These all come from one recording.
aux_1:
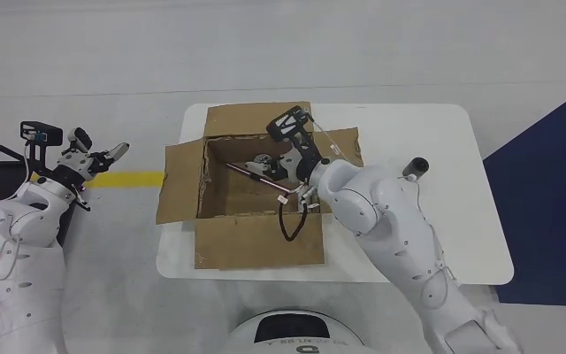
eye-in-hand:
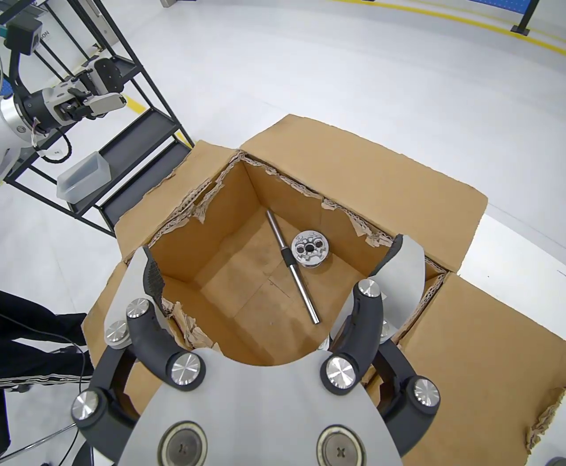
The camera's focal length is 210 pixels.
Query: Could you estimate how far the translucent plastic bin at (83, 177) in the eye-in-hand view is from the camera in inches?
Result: 43.8
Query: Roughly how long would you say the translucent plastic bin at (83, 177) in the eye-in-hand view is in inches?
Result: 11.7
